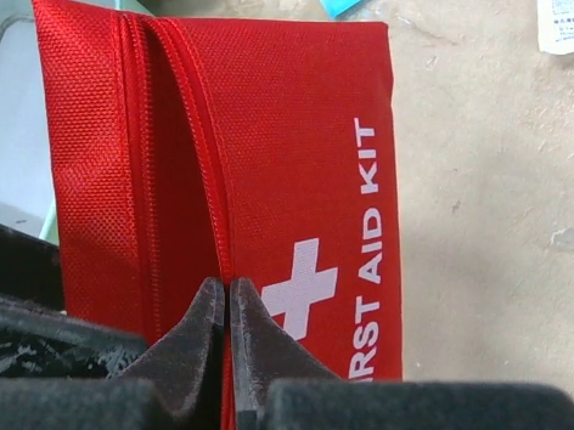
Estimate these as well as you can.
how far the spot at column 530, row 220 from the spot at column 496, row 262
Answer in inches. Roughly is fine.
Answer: Around 1 inch
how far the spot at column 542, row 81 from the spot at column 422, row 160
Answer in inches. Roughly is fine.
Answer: Around 3 inches
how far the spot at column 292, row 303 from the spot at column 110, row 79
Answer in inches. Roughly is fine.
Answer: Around 3 inches
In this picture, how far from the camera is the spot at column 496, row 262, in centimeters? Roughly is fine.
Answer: Around 31 centimeters
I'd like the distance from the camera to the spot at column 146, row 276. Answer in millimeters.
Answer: Around 145 millimeters
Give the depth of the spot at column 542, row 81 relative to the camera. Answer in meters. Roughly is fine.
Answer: Around 0.32 meters
